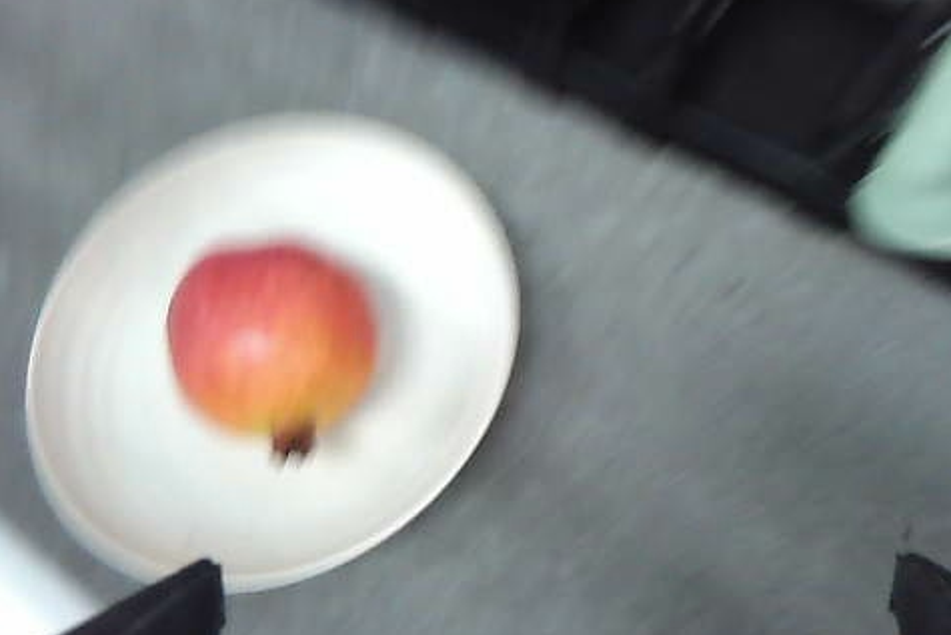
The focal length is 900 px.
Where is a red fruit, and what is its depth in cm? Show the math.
Location: (271, 327)
Endpoints: (176, 290), (365, 387)
Apparent size = sqrt((365 - 176)**2 + (387 - 290)**2) = 212 px
Actual size ~ 7.6 cm
Distance = focal length * actual size / apparent size = 900 * 7.6 / 212 = 32.3 cm
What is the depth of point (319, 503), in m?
0.363
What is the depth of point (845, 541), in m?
0.345
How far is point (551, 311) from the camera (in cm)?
39.2
